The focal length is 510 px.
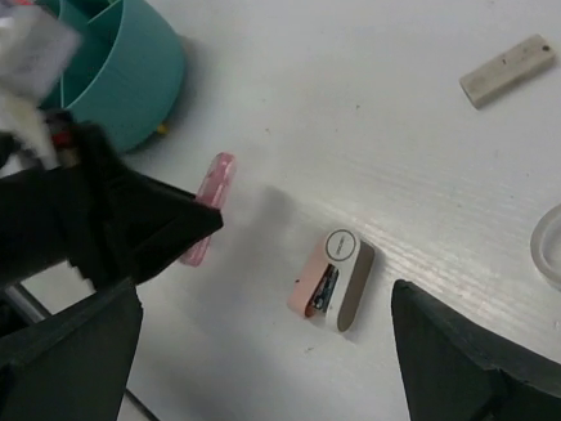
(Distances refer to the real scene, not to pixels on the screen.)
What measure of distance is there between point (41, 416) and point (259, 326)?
0.915 feet

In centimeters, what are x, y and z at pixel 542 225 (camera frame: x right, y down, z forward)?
(14.5, 0.9, 27.7)

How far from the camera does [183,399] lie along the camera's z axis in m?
0.377

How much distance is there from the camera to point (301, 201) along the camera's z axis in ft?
1.235

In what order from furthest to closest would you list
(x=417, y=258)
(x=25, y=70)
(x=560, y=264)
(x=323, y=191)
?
1. (x=323, y=191)
2. (x=417, y=258)
3. (x=560, y=264)
4. (x=25, y=70)

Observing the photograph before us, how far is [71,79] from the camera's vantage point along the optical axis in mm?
423

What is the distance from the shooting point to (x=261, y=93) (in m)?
0.429

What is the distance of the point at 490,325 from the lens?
0.286 m

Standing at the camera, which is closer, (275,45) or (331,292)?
(331,292)

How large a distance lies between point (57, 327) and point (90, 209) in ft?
0.587

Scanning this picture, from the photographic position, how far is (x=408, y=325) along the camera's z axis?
0.128 metres

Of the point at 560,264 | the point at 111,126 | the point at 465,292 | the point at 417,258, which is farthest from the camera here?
the point at 111,126

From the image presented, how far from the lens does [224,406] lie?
35.7 cm

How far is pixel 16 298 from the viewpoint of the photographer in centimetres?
50.4

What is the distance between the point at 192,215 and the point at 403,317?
0.222 metres

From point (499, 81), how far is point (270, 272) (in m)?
0.200

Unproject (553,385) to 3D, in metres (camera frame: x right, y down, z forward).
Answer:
(0.040, 0.025, 0.072)

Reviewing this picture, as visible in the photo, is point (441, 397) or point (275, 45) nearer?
point (441, 397)

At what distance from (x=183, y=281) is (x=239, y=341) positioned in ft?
0.251

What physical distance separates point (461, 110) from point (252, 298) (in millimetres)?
196

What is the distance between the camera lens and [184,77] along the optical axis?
19.08 inches

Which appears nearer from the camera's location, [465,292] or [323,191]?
[465,292]

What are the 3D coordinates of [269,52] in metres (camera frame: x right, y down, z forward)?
(-0.009, -0.136, 0.439)
